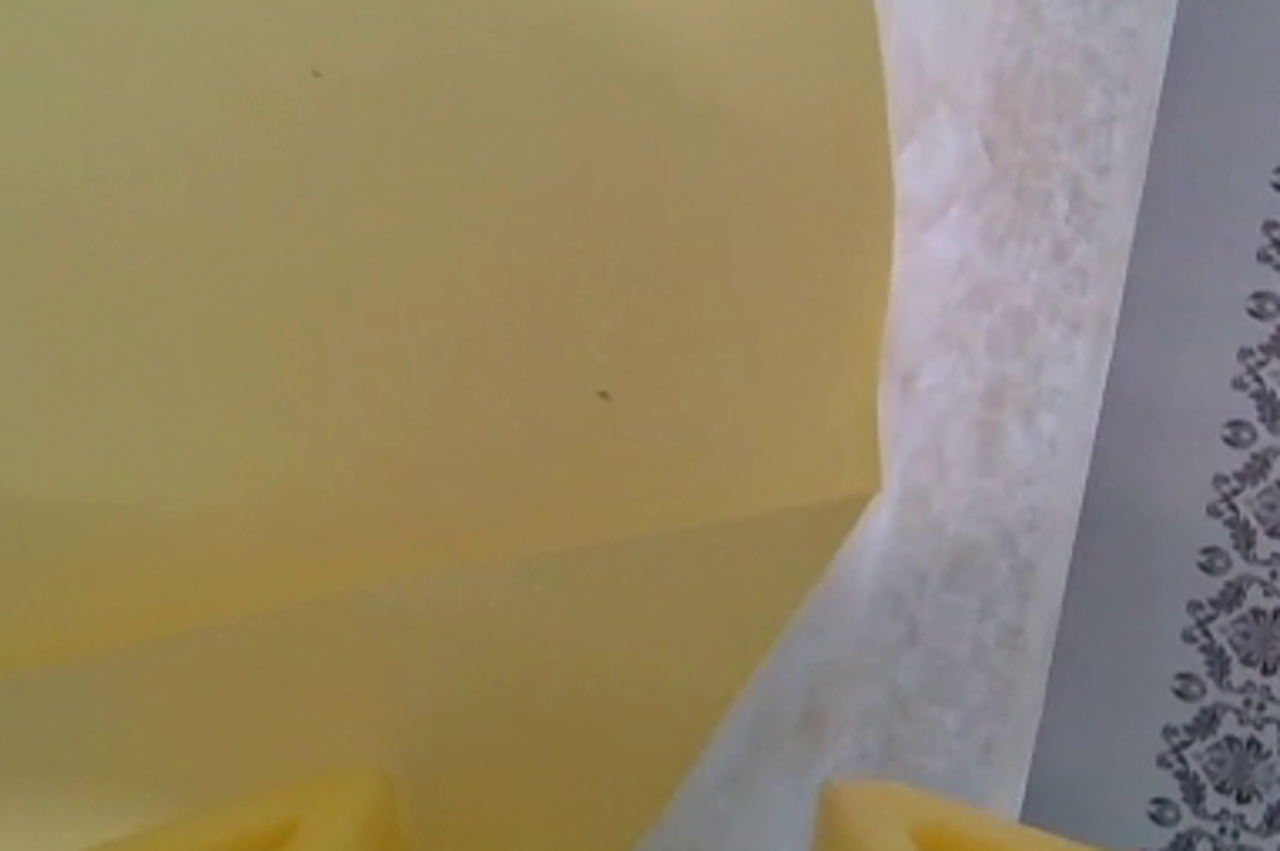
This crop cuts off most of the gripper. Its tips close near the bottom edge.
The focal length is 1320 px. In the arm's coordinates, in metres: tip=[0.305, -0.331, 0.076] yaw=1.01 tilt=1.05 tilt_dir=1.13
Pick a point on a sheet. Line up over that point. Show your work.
Sheet: pixel (216, 145)
Spot straight below the gripper: (44, 608)
Error right in the picture ~ 0.026 m
Error up in the picture ~ 0.039 m
Picture right, in the arm's axes = (cos(yaw), sin(yaw)) = (cos(1.01), sin(1.01)) = (0.532, 0.847)
Picture up, in the arm's axes = (-sin(yaw), cos(yaw)) = (-0.847, 0.532)
Move = error right * picture right + error up * picture up = 0.026 * (0.532, 0.847) + 0.039 * (-0.847, 0.532) = (-0.019, 0.043) m
Target = tip + move = (0.305, -0.331) + (-0.019, 0.043) = (0.286, -0.288) m
Distance to move = sqrt((-0.019)**2 + 0.043**2) = 0.047 m
Lined up to begin with (within 0.02 m)? 0.047 >= 0.02, so no
